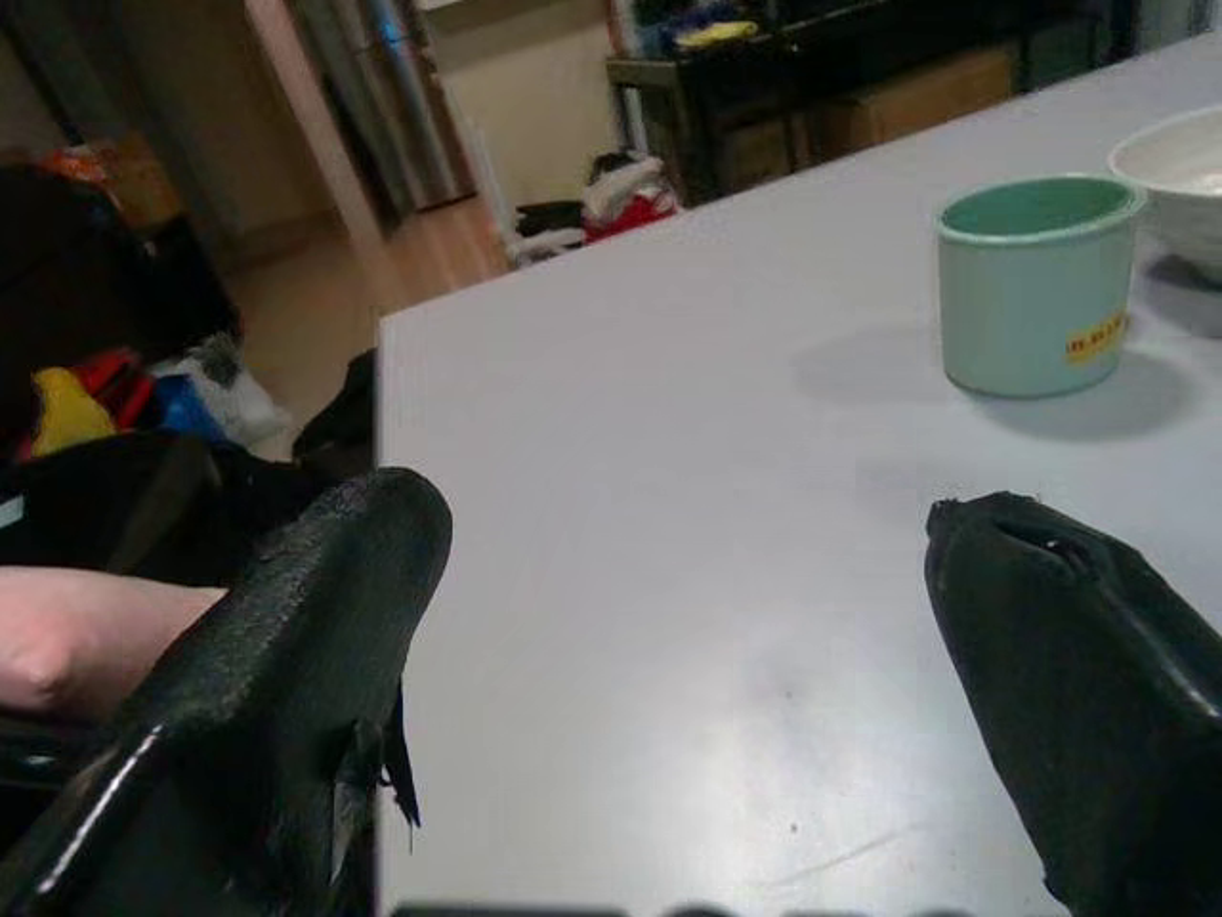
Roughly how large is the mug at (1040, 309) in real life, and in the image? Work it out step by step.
True size ≈ 10.7 cm
Edge pixels: (1040, 178), (1040, 396)
Size in pixels = 396 - 178 = 218 px
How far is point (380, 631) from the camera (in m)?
0.079
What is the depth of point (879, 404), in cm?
39.5
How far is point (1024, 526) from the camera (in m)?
0.084
